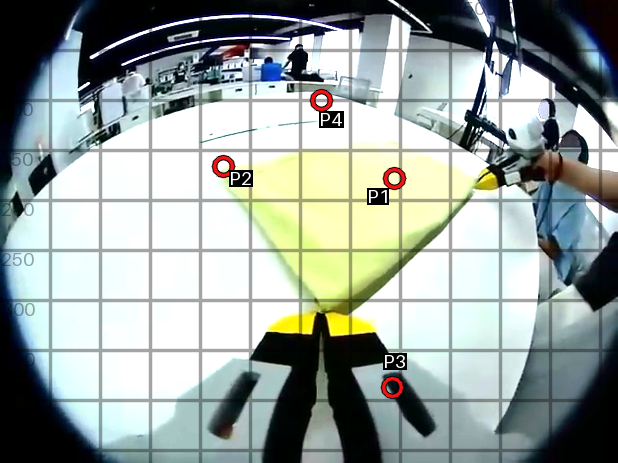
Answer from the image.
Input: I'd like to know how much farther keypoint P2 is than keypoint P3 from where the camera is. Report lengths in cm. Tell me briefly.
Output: 20.8 centimeters, approximately.
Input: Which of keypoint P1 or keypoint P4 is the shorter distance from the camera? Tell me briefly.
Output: The closer one is keypoint P1.
